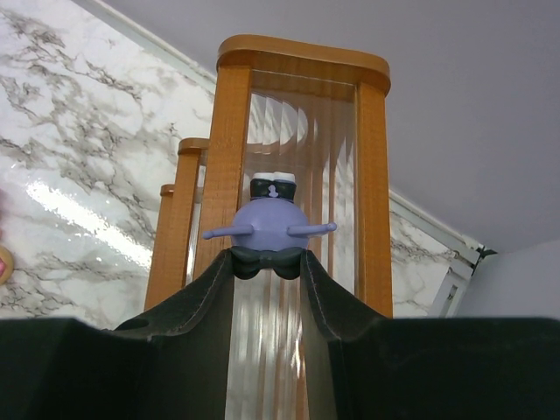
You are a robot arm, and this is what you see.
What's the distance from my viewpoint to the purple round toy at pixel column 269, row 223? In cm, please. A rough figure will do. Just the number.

14

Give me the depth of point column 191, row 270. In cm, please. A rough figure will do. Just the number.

30

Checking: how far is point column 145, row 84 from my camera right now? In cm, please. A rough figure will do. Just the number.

52

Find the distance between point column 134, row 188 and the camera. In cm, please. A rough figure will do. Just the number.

47

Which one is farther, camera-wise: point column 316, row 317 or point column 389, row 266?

point column 389, row 266

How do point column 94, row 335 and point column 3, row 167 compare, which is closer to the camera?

point column 94, row 335

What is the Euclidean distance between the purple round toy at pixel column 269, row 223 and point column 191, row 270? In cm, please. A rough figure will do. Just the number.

18

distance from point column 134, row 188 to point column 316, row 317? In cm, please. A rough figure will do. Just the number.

45

